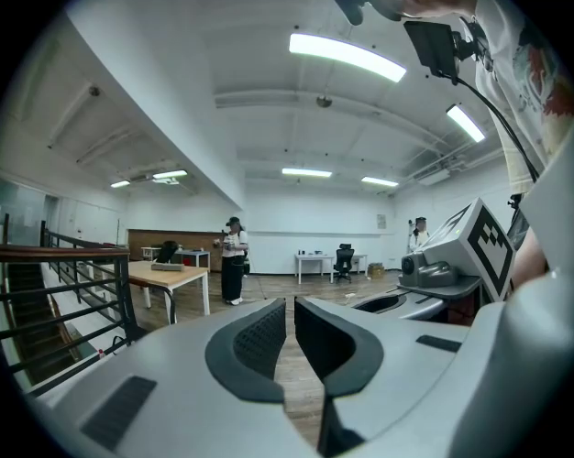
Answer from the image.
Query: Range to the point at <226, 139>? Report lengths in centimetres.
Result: 258.7cm
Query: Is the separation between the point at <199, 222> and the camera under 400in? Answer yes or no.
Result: yes
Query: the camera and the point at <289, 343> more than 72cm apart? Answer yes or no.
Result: yes
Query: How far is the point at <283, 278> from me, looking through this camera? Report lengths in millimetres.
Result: 4286mm
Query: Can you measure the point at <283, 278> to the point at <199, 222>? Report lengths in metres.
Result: 3.510m
